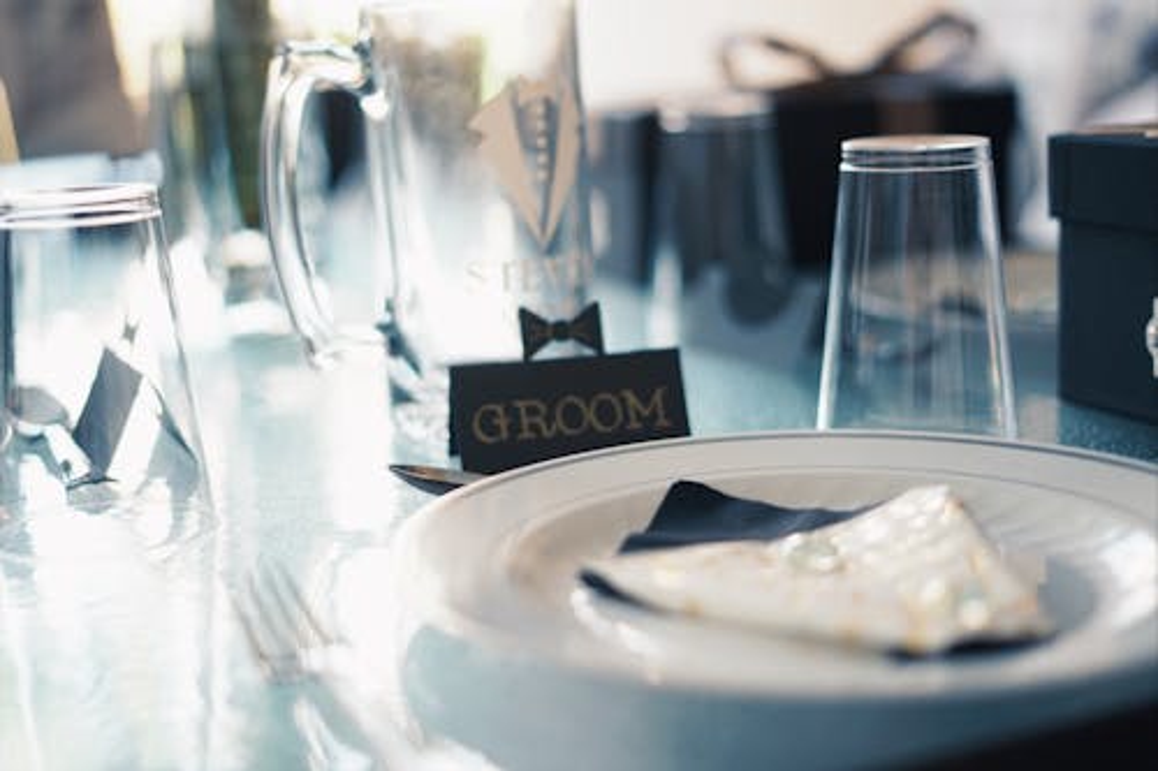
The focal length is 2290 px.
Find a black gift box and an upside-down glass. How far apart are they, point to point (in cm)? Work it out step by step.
Black gift box: pixel (876, 114), depth ≈ 140.9 cm
Upside-down glass: pixel (915, 292), depth ≈ 83.7 cm
Offset in the image plane ≈ 14.6 cm
Depth offset = 140.9 - 83.7 = 57.2 cm
Straight-line distance = √(offset in the image plane² + depth offset²) = √(14.6² + 57.2²) = 59.0 cm
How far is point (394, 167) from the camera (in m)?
0.910
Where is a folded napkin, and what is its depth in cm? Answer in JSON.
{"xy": [827, 570], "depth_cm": 64.6}
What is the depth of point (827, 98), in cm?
141.1
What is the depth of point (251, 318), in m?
1.237
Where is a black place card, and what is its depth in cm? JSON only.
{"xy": [563, 406], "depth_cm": 85.4}
